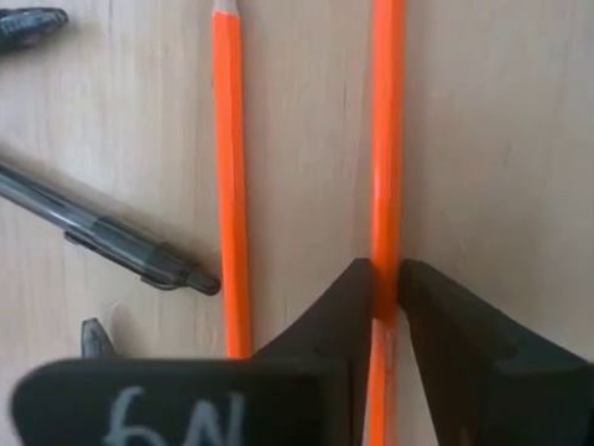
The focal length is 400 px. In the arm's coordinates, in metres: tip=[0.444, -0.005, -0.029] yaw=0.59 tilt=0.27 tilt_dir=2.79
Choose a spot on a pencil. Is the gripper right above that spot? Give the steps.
Pencil: pixel (228, 73)
Spot straight below the gripper: (387, 289)
Error right in the picture ≈ -0.030 m
Error up in the picture ≈ 0.051 m
Picture right, in the arm's axes = (cos(yaw), sin(yaw)) = (cos(0.59), sin(0.59)) = (0.831, 0.556)
Picture up, in the arm's axes = (-sin(yaw), cos(yaw)) = (-0.556, 0.831)
Move = error right × picture right + error up × picture up = -0.030 × (0.831, 0.556) + 0.051 × (-0.556, 0.831) = (-0.053, 0.026) m
Goal = tip + move = (0.444, -0.005) + (-0.053, 0.026) = (0.391, 0.021) m
Length of the move = √((-0.053)² + 0.026²) = 0.059 m
Lined up (within 0.02 m)? 0.059 ≥ 0.02, so no
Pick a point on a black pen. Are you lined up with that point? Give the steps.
Black pen: pixel (167, 270)
Spot straight below the gripper: (387, 289)
Error right in the picture ≈ -0.046 m
Error up in the picture ≈ 0.010 m
Picture right, in the arm's axes = (cos(yaw), sin(yaw)) = (cos(0.59), sin(0.59)) = (0.831, 0.556)
Picture up, in the arm's axes = (-sin(yaw), cos(yaw)) = (-0.556, 0.831)
Move = error right × picture right + error up × picture up = -0.046 × (0.831, 0.556) + 0.010 × (-0.556, 0.831) = (-0.044, -0.017) m
Goal = tip + move = (0.444, -0.005) + (-0.044, -0.017) = (0.400, -0.022) m
Length of the move = √((-0.044)² + (-0.017)²) = 0.047 m
Lined up (within 0.02 m)? 0.047 ≥ 0.02, so no
